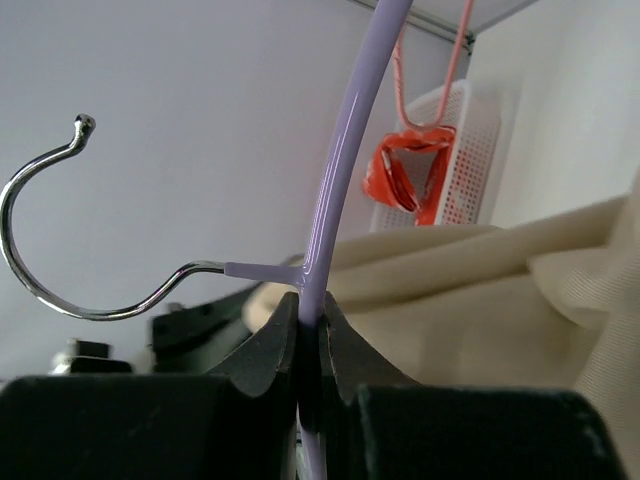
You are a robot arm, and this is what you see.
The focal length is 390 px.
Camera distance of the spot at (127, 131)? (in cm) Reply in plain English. The spot at (127, 131) appears at a camera distance of 76.8 cm.
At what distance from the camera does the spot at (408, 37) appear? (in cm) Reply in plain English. The distance from the camera to the spot at (408, 37) is 89.5 cm.
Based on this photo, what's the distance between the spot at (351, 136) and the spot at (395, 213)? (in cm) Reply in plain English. distance from the spot at (351, 136) to the spot at (395, 213) is roughly 81.6 cm
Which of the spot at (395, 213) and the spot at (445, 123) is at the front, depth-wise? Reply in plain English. The nearer to the camera, of the spot at (395, 213) and the spot at (445, 123), is the spot at (445, 123).
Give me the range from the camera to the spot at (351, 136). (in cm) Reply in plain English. The spot at (351, 136) is at a depth of 9.6 cm.
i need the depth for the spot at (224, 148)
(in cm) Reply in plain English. The spot at (224, 148) lies at roughly 82.3 cm from the camera.
